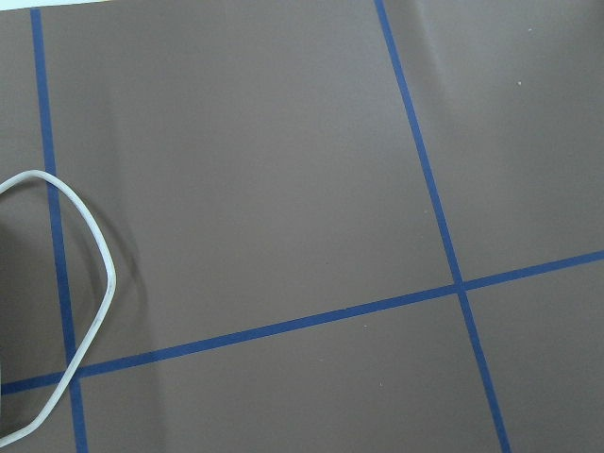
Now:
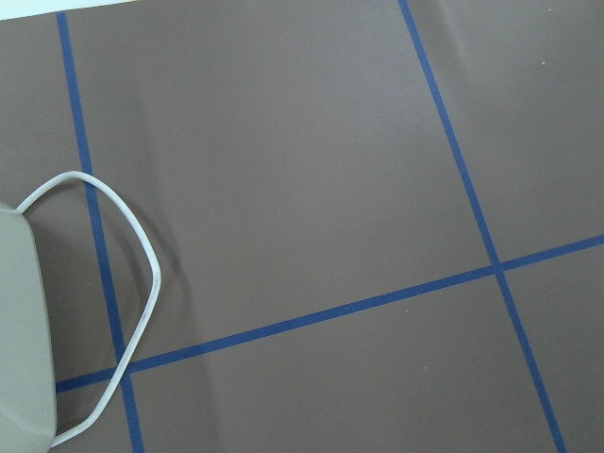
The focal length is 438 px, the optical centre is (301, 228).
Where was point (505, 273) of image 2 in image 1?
[467, 293]
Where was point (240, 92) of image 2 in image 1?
[211, 98]
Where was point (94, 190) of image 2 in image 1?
[56, 190]
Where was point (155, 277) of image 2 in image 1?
[109, 281]
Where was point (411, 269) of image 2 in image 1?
[373, 284]
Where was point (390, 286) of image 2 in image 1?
[350, 301]
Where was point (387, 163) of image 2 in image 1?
[355, 177]
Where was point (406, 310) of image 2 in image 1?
[365, 326]
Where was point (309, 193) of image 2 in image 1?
[274, 203]
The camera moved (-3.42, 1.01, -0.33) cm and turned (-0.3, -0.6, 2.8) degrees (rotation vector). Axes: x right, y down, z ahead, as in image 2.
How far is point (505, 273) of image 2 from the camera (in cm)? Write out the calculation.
Same point in image 1: (467, 293)
Lens distortion: small
With the camera's turn undone = (467, 293) rotated by (0.3, 0.6, -2.8) degrees = (475, 283)
Shift in x = 475 − 505 = -30 px
Pixels from centre = 475 − 301 = 174 px
Depth = (focal length × move right − pixels from centre × move ahead) / shift = (438 × (-3.42) − 174 × (-0.33)) / (-30) = (-1497.96 − (-57.42)) / (-30) = -1440.54 / (-30) = 48.0 cm
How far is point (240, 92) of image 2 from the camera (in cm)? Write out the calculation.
Same point in image 1: (211, 98)
Lens distortion: small
With the camera's turn undone = (211, 98) rotated by (0.3, 0.6, -2.8) degrees = (209, 100)
Shift in x = 209 − 240 = -31 px
Pixels from centre = 209 − 301 = -92 px
Depth = (focal length × move right − pixels from centre × move ahead) / shift = (438 × (-3.42) − (-92) × (-0.33)) / (-31) = (-1497.96 − 30.36) / (-31) = -1528.32 / (-31) = 49.3 cm
